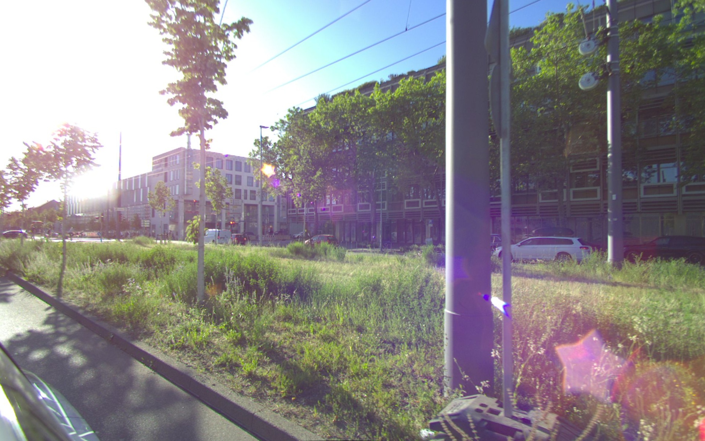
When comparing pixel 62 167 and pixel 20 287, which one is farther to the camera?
pixel 62 167

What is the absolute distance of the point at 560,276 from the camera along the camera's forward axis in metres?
10.2

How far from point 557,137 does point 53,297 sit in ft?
108

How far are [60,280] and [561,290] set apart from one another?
12153 mm

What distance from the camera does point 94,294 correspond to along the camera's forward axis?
300 inches

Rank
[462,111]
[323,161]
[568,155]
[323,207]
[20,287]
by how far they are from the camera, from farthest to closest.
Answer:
[323,207] → [323,161] → [568,155] → [20,287] → [462,111]

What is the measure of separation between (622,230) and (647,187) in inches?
150

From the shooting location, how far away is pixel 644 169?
30.5m

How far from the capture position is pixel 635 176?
35038mm

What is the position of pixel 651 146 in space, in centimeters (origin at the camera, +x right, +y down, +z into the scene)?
(2428, -561, 2923)

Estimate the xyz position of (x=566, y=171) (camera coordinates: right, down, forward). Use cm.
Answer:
(1652, -349, 2766)

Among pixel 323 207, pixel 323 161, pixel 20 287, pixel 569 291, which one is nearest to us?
pixel 569 291

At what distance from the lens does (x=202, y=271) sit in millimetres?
7341

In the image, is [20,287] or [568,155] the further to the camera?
[568,155]

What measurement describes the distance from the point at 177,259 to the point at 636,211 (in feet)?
113

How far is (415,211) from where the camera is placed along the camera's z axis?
1707 inches

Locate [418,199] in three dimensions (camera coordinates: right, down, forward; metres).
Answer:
(8.63, -2.37, 44.55)

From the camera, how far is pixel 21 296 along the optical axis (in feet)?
27.0

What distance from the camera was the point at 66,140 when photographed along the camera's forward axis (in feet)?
42.3

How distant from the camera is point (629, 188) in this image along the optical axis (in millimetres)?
30826

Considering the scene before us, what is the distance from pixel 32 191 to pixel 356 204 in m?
36.5

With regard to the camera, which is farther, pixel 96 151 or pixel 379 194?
pixel 379 194

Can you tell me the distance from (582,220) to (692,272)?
27490 mm
